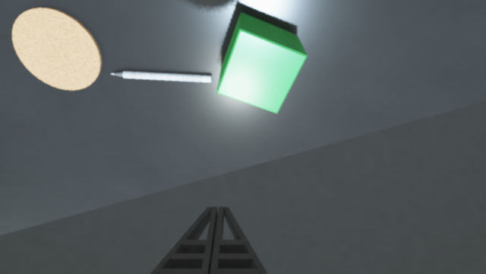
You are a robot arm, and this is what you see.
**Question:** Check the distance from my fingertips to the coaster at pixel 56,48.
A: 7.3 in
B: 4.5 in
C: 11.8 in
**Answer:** C

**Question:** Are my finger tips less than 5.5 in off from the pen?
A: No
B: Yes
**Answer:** A

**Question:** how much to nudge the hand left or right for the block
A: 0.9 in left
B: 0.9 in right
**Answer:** B

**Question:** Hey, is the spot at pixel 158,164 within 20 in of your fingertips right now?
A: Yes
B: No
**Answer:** A

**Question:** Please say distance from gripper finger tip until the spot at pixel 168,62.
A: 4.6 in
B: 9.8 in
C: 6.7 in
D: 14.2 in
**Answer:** B

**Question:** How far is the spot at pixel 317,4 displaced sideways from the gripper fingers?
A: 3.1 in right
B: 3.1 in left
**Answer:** A

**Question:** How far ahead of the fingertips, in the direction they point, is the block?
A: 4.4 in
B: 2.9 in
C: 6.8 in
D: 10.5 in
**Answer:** C

